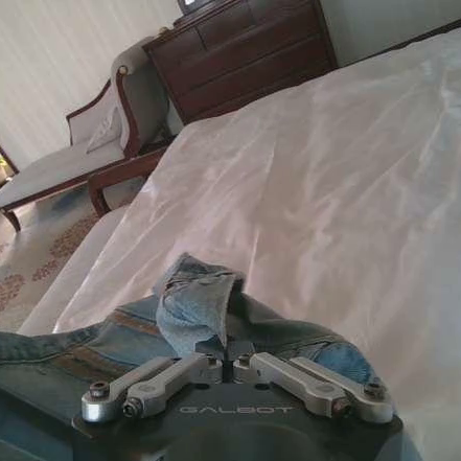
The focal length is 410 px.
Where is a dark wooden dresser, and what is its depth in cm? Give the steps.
Pixel: (231, 52)
Edges: (163, 80), (322, 16)
Span in pixels = √((322 − 163)² + (80 − 16)²) = 171 px
Real span ≈ 112.7 cm
Depth = focal length × real span ÷ span in pixels = 410 × 112.7 ÷ 171 = 270.2 cm
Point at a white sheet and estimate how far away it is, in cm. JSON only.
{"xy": [370, 193], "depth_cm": 70.6}
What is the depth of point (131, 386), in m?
0.131
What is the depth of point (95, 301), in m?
0.843
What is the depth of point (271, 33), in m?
2.596
